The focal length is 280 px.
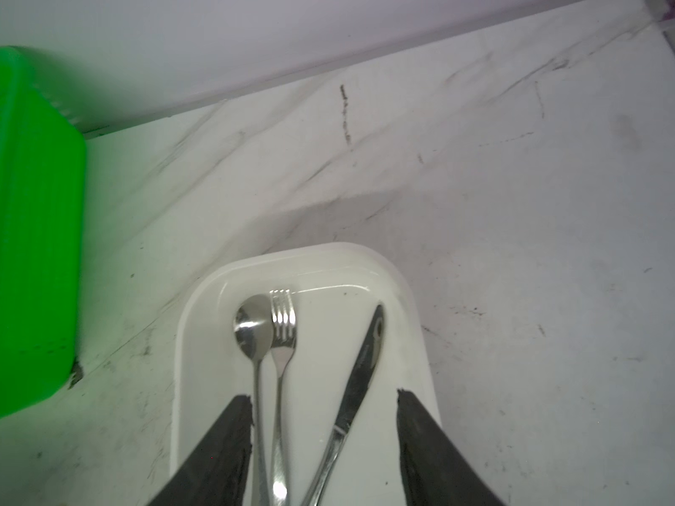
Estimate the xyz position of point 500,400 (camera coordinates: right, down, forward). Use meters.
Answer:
(0.112, 0.096, 0.208)

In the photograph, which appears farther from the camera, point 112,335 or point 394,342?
point 112,335

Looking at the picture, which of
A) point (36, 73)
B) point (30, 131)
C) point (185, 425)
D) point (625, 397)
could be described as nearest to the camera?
point (185, 425)

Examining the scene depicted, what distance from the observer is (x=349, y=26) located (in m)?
0.291

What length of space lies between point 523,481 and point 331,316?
159mm

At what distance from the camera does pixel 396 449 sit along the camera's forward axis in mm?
208

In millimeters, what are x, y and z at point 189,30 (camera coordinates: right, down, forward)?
(-152, -213, 276)

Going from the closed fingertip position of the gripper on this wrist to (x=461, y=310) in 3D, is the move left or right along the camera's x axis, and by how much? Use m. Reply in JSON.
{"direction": "right", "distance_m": 0.101}

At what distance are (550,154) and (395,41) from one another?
0.187 metres

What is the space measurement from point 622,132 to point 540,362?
0.188m

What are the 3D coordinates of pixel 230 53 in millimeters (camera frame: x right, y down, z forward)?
(-118, -206, 301)

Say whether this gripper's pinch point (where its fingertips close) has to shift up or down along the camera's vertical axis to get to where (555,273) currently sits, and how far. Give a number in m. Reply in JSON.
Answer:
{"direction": "up", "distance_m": 0.034}

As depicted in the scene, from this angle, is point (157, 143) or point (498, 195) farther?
point (157, 143)

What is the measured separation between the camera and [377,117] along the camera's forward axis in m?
0.283

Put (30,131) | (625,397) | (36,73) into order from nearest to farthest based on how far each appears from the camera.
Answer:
(625,397), (30,131), (36,73)

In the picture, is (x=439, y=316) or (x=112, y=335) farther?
(x=112, y=335)

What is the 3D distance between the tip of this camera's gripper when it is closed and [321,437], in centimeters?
14.7

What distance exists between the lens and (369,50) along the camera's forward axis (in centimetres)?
31.0

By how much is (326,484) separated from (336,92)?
12.92 inches

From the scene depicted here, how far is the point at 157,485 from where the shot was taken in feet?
0.754

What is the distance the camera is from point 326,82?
0.305 meters

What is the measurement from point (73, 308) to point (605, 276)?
469 millimetres

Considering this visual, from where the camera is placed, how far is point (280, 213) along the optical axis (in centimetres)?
27.4

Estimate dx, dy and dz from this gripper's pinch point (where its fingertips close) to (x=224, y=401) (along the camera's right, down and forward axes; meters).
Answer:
(-0.078, 0.056, 0.116)

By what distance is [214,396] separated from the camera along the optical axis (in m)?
0.203

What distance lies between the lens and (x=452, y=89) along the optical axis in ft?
0.909

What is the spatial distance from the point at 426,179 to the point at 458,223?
0.150 ft
